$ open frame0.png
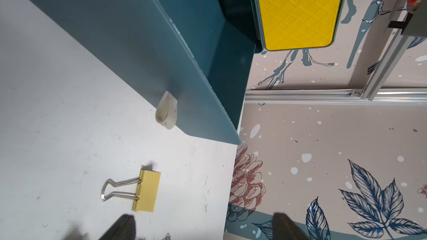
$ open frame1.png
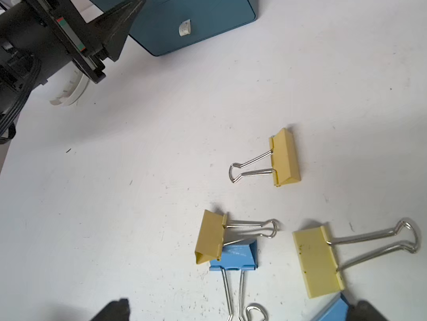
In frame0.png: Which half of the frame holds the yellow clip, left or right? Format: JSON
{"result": "left"}
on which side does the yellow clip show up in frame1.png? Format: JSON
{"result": "right"}
